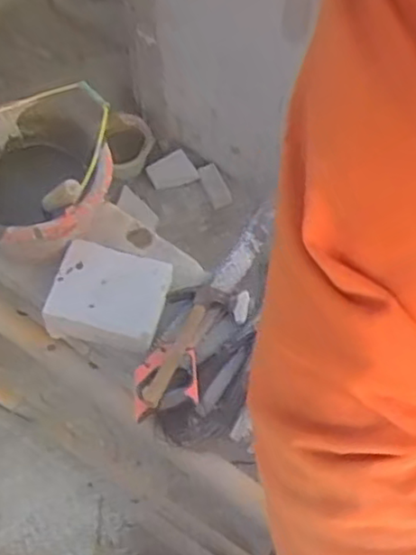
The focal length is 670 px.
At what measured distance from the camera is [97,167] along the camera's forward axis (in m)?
1.19

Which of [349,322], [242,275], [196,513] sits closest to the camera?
[349,322]

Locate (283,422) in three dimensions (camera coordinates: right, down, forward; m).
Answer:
(0.026, 0.050, 0.227)

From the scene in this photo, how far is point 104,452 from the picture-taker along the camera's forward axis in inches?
73.83

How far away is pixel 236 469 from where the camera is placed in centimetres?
117.8

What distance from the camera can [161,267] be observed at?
1295mm

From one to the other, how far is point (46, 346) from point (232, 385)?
0.37 metres

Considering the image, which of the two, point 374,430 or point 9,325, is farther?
point 9,325

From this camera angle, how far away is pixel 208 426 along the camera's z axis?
118.2cm

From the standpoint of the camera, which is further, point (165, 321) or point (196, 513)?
point (196, 513)

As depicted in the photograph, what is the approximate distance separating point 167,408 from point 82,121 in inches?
23.74

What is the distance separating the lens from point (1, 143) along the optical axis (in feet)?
4.35

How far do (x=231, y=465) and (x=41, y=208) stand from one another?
570 mm

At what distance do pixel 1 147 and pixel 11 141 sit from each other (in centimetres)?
2.5

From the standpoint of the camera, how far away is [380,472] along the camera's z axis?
0.673 ft

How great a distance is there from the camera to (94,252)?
1285 millimetres

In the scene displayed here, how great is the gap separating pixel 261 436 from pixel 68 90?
1.16m

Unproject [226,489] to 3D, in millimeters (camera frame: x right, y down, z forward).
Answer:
(33, 389, 1203)

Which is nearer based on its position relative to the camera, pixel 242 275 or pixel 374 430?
pixel 374 430

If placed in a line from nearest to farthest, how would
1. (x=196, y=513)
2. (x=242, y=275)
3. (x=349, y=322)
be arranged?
(x=349, y=322)
(x=242, y=275)
(x=196, y=513)

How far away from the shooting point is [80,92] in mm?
1313

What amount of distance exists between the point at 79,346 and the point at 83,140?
0.42m

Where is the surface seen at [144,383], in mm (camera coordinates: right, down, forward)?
(-113, 189, 1188)
